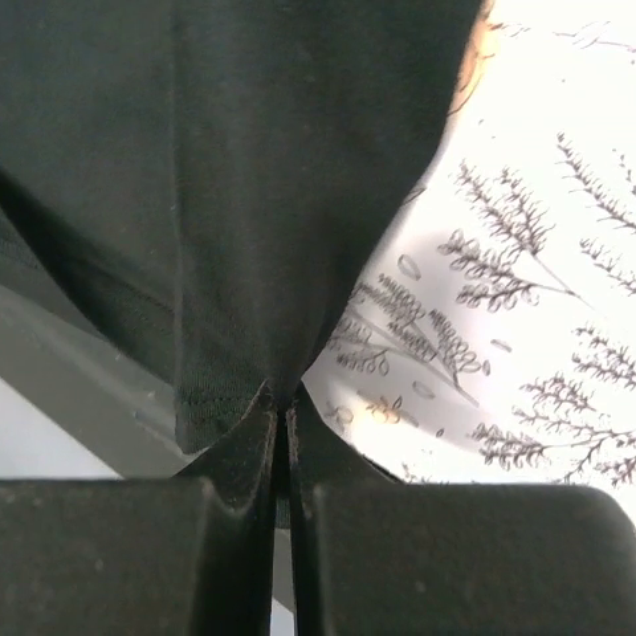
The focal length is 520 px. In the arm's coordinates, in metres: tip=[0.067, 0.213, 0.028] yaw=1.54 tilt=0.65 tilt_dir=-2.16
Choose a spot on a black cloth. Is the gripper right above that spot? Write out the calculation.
Black cloth: at (196, 166)
Where the gripper would land: (315, 361)
Offset right in the image ≈ -0.036 m
Offset up in the image ≈ 0.056 m
Image right, in the arm's axes = (cos(yaw), sin(yaw)) = (cos(1.54), sin(1.54)) = (0.031, 1.000)
Image up, in the arm's axes = (-sin(yaw), cos(yaw)) = (-1.000, 0.031)
Move = offset right · image right + offset up · image up = -0.036 · (0.031, 1.000) + 0.056 · (-1.000, 0.031) = (-0.057, -0.034) m
Goal = tip + move = (0.067, 0.213) + (-0.057, -0.034) = (0.010, 0.179) m
Distance to move = √((-0.057)² + (-0.034)²) = 0.066 m
Lined up (within 0.02 m)? 0.066 ≥ 0.02, so no
